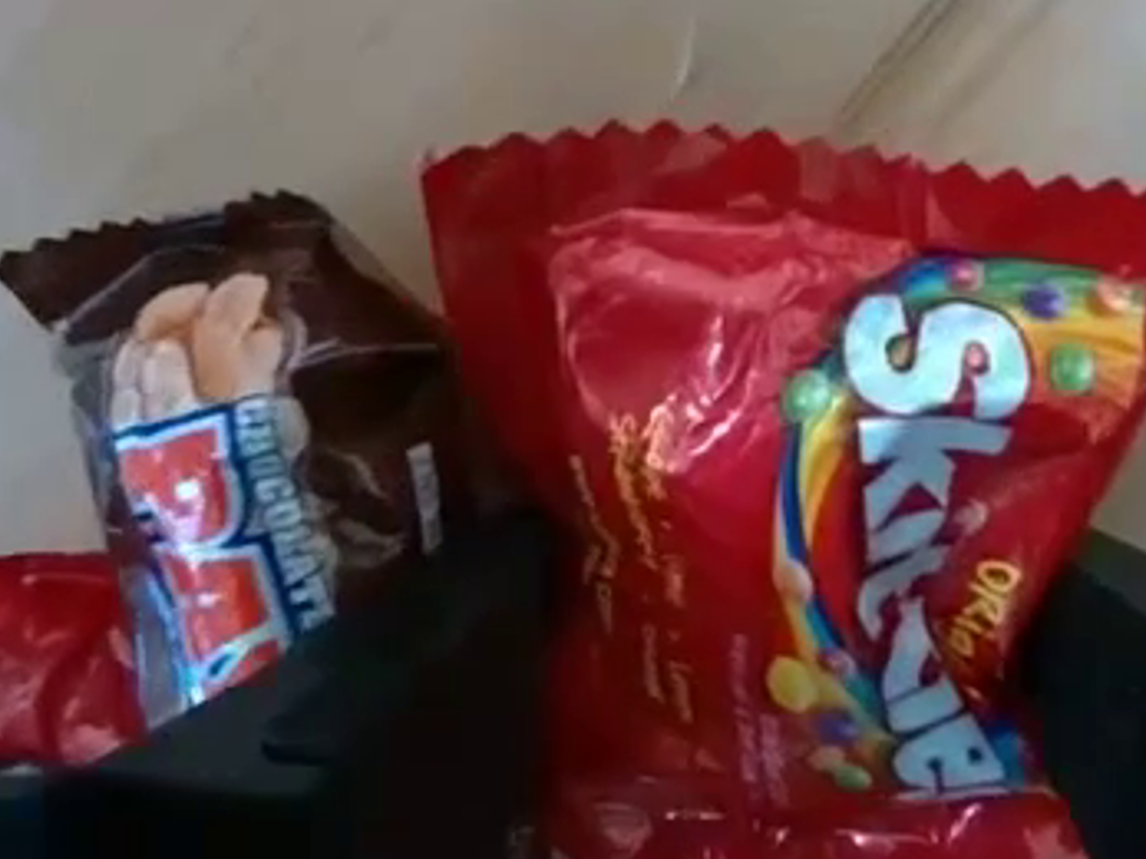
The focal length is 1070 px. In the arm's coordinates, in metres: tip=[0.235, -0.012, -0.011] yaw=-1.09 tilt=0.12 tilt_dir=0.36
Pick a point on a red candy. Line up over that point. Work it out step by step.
Red candy: pixel (853, 474)
Where the gripper would land: (782, 554)
Gap right in the picture ≈ 0.003 m
Gap up in the picture ≈ 0.016 m
Picture right, in the arm's axes = (cos(yaw), sin(yaw)) = (cos(-1.09), sin(-1.09)) = (0.462, -0.887)
Picture up, in the arm's axes = (-sin(yaw), cos(yaw)) = (0.887, 0.462)
Move = gap right × picture right + gap up × picture up = 0.003 × (0.462, -0.887) + 0.016 × (0.887, 0.462) = (0.016, 0.005) m
New position = tip + move = (0.235, -0.012) + (0.016, 0.005) = (0.251, -0.007) m
Length of the move = √(0.016² + 0.005²) = 0.017 m
Lined up already (within 0.02 m)? 0.017 < 0.02, so yes
